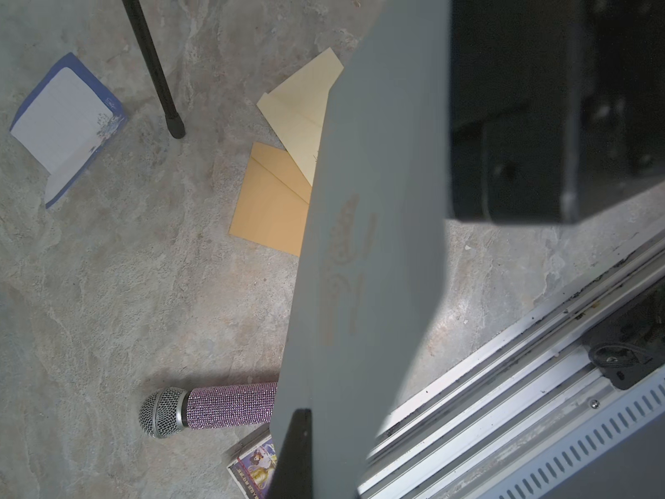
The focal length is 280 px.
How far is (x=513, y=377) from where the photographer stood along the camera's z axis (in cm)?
33.7

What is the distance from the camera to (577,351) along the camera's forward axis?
34.0cm

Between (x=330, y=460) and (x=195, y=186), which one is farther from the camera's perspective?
(x=195, y=186)

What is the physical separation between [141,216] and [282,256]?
0.175 meters

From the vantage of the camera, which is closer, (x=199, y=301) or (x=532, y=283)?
(x=199, y=301)

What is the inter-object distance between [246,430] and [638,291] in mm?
475

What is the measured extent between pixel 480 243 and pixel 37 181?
21.08 inches

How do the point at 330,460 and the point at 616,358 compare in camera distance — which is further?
the point at 616,358

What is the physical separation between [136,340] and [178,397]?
9.0 cm

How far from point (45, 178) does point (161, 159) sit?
143 mm

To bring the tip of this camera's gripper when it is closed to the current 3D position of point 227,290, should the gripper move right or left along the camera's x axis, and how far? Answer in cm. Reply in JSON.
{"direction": "left", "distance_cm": 12.2}

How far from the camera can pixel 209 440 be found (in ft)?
1.029

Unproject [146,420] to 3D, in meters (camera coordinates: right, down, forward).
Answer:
(-0.199, 0.170, 0.276)

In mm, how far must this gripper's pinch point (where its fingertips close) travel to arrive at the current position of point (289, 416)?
12

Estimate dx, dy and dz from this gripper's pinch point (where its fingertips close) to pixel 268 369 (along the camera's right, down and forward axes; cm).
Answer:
(-7.2, 8.1, 23.1)

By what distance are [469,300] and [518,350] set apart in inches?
3.24

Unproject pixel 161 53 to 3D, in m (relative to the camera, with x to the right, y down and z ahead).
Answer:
(-0.204, -0.217, 0.330)

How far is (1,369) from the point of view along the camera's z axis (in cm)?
30.6

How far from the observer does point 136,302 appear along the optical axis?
319 millimetres

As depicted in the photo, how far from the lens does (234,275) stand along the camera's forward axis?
0.326 m

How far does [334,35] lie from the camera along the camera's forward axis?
34.0 centimetres

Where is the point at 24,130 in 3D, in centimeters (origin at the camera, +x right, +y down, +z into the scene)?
(-37.1, -13.4, 31.8)

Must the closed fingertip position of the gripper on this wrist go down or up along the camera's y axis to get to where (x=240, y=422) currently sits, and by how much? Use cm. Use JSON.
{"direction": "down", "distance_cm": 12.1}

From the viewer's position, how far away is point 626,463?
33.6 cm

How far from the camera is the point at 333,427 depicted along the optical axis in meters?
0.070
